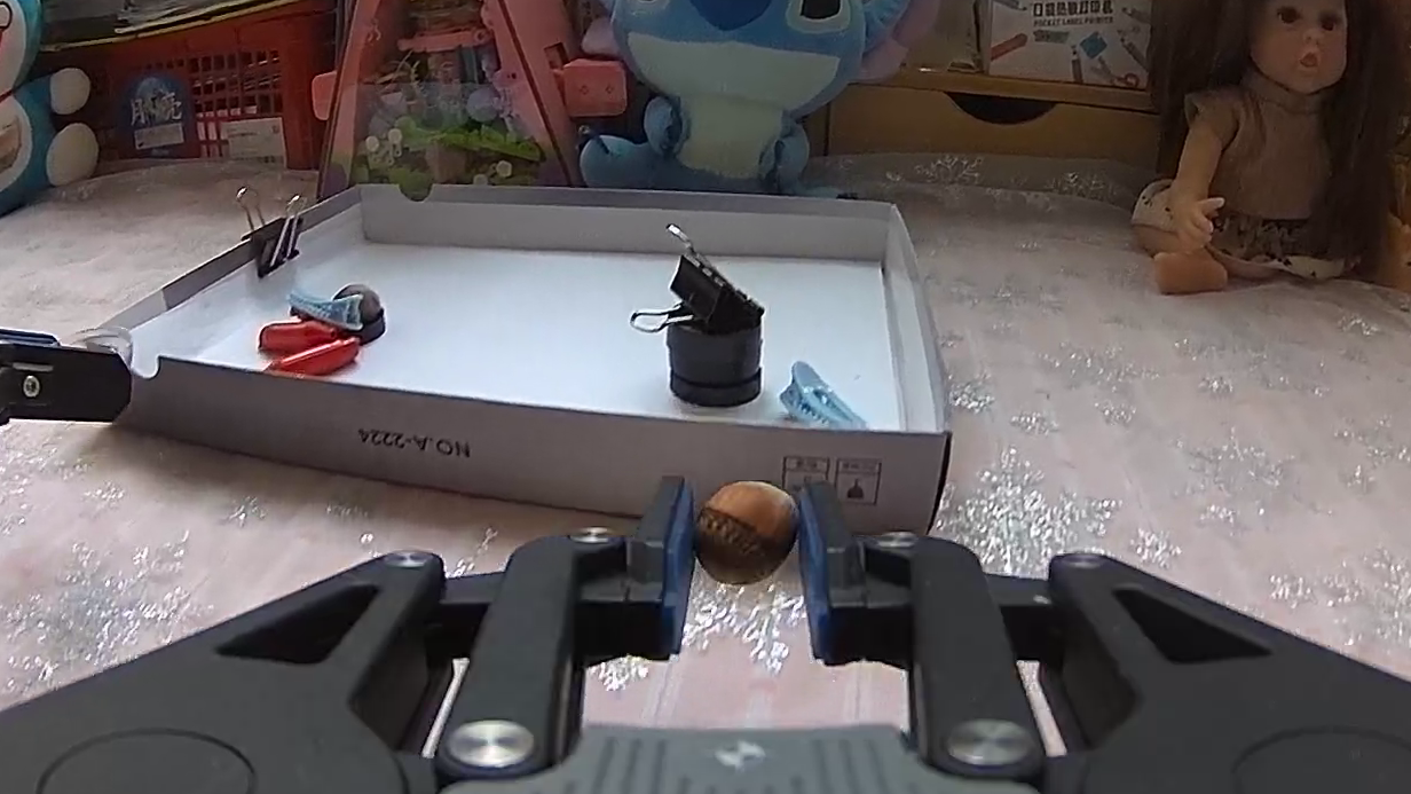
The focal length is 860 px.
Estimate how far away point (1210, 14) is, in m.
0.425
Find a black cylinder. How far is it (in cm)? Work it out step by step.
Location: (711, 367)
Edges: (670, 365), (761, 365)
Size in the image = 761 - 670 = 91 px
True size ≈ 3.2 cm
Distance from the camera = focal length · true size / size in the image = 860 · 3.2 / 91 = 30.2 cm
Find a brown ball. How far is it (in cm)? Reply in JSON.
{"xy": [750, 523], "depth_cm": 12.7}
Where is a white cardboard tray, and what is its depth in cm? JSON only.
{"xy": [509, 377], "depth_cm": 31.6}
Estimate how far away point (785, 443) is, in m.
0.224
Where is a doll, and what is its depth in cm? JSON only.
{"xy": [1278, 47], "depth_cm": 41.0}
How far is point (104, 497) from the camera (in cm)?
22.0
